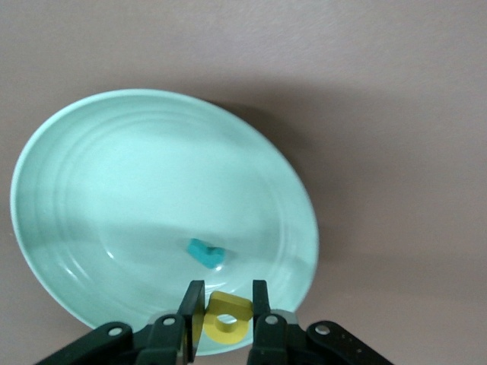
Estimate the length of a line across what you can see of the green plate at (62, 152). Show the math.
Real span ≈ 18.7 cm
Opposite edges: (12, 223), (304, 189)
Span in pixels = √((304 − 12)² + (223 − 189)²) = 294 px
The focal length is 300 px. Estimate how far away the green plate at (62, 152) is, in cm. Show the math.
Distance from the camera = focal length × real span ÷ span in pixels = 300 × 18.7 ÷ 294 = 19.1 cm
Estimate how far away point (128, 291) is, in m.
0.234
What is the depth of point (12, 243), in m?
0.233
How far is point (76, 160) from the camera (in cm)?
18.9
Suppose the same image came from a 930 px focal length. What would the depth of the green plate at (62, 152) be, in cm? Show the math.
Distance from the camera = focal length × real span ÷ span in pixels = 930 × 18.7 ÷ 294 = 59.2 cm
